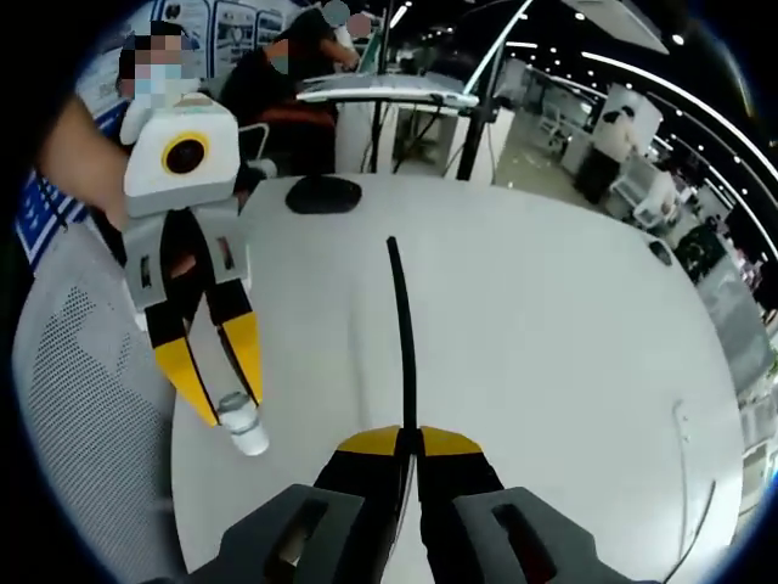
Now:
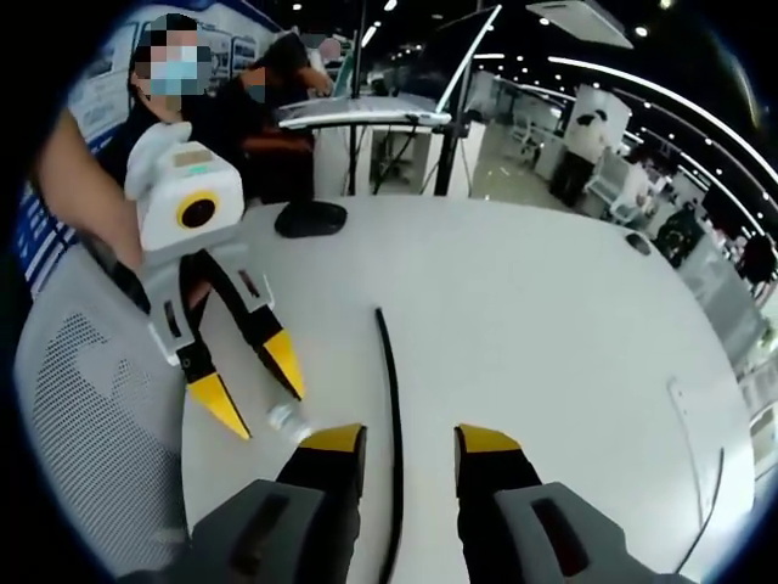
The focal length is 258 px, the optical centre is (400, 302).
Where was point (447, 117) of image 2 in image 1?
[475, 100]
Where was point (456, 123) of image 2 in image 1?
[484, 107]
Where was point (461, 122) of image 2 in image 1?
[489, 107]
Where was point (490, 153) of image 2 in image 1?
[517, 142]
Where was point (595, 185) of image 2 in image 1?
[620, 186]
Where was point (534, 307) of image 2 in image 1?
[548, 308]
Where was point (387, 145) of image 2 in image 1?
[412, 124]
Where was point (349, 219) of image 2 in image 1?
[364, 198]
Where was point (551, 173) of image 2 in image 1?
[577, 168]
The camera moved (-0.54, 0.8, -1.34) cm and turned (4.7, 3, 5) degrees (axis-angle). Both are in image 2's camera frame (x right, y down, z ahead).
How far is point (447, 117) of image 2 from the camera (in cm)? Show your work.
Match in image 1: (475, 100)
Lens distortion: too large to triangulate
Depth by eye ≈ 32.9 cm
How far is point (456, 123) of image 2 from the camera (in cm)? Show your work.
Match in image 1: (484, 107)
Lens distortion: too large to triangulate
Depth by eye ≈ 40.4 cm
